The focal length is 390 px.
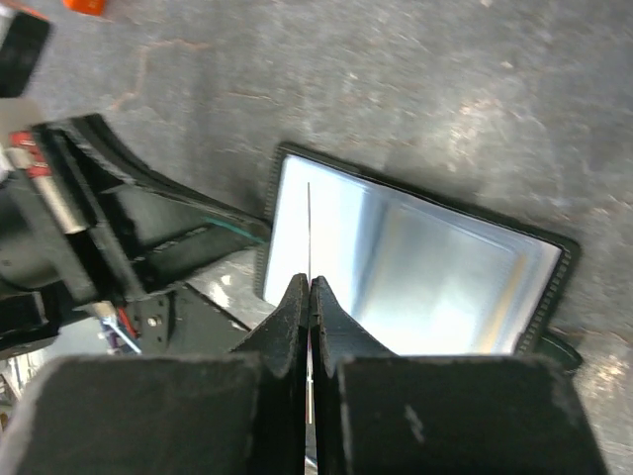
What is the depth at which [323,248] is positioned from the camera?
226 millimetres

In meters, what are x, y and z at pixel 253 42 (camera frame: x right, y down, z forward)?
(-0.036, -0.115, 0.225)

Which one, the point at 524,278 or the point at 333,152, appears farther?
the point at 333,152

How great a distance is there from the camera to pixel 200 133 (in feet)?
0.895

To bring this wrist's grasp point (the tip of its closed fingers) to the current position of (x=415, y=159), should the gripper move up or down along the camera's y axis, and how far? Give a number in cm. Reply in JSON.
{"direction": "up", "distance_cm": 5.5}

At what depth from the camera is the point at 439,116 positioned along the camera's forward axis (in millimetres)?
170

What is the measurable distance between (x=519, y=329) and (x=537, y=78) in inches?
4.02

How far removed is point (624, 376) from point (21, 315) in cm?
37.5

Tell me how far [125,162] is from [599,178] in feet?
0.712

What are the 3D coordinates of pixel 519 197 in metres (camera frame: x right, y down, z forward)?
(0.084, -0.017, 0.158)

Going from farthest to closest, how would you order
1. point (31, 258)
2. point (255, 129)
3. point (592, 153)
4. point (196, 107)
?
point (196, 107) > point (255, 129) > point (31, 258) > point (592, 153)

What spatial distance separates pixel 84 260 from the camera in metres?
0.194

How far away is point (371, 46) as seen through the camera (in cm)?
18.2

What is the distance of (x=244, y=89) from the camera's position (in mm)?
238

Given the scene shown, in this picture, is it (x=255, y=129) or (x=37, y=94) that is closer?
(x=255, y=129)

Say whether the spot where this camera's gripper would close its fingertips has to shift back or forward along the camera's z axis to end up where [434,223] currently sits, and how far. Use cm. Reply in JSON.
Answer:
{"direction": "forward", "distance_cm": 3.3}

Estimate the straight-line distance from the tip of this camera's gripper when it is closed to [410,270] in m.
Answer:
0.068

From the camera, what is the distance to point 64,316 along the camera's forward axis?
0.337 metres

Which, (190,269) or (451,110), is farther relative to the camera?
(190,269)

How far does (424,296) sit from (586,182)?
0.276 ft

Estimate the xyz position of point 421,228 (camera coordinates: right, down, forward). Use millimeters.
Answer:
(52, -5, 186)

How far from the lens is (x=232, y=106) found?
0.247 m

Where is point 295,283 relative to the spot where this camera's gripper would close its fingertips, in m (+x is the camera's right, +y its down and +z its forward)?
(-0.005, -0.002, -0.013)

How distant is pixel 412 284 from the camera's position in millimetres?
196

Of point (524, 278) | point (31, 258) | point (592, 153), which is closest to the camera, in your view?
point (592, 153)

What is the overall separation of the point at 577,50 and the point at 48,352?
26.93 inches

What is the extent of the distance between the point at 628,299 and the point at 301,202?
0.157 m
